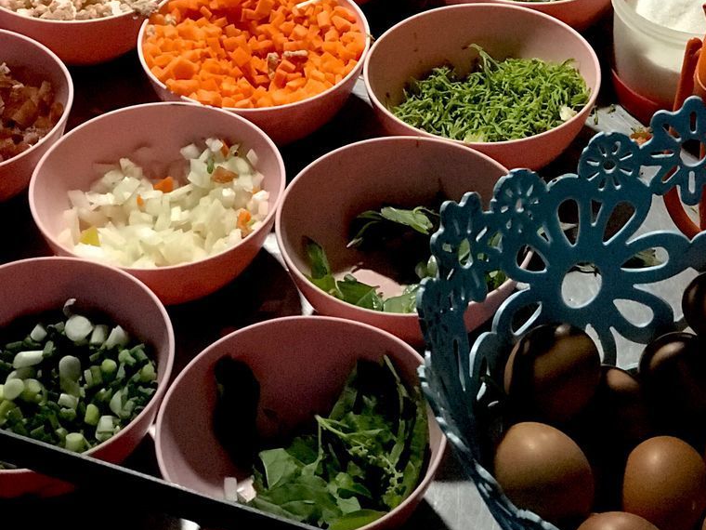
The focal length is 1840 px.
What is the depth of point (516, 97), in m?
1.127
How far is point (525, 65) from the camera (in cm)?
115.1
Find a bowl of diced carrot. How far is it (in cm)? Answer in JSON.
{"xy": [258, 49], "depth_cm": 115.0}
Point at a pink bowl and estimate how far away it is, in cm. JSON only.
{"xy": [285, 394], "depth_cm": 97.4}
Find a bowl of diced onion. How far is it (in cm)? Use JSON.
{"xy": [162, 194], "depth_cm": 106.6}
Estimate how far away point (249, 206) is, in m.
1.061
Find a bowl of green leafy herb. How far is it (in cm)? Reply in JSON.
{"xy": [305, 426], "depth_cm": 97.9}
